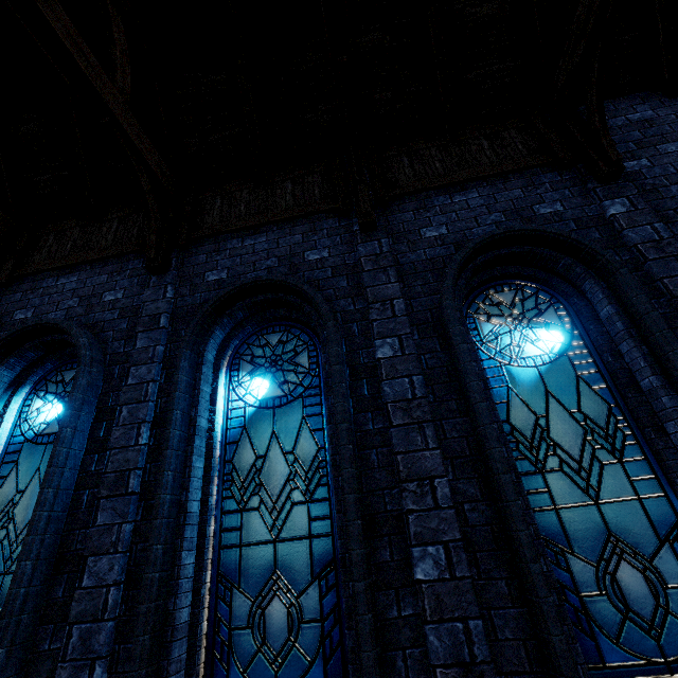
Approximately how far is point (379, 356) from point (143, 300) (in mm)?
3329

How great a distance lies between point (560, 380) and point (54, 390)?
6.42 m

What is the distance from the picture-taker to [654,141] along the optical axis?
4.53 meters

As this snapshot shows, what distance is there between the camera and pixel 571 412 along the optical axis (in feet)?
11.3

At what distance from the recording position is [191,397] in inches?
148

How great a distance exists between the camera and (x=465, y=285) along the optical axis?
13.1ft

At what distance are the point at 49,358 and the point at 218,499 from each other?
11.3ft

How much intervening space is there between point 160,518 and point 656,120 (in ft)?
25.5

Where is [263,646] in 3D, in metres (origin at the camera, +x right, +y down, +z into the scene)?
(-0.66, 2.69, 2.97)

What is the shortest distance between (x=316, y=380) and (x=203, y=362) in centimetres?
133

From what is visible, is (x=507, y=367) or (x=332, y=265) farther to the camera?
(x=332, y=265)

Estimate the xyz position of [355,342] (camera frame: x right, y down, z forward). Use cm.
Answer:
(19, 4, 382)

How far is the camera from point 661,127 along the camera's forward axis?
462cm

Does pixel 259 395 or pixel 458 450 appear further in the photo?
pixel 259 395

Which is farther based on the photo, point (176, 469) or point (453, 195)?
point (453, 195)

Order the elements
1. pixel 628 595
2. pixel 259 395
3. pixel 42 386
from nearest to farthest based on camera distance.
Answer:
pixel 628 595, pixel 259 395, pixel 42 386

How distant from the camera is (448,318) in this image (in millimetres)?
3492

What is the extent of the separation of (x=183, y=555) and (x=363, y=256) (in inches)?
144

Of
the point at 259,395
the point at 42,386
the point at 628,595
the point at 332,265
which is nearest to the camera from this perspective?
the point at 628,595

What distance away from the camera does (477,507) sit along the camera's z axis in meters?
2.86

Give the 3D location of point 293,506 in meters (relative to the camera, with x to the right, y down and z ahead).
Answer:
(-0.46, 1.72, 3.47)

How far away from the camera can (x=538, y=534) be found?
265cm

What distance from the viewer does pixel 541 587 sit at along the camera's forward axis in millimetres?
2334
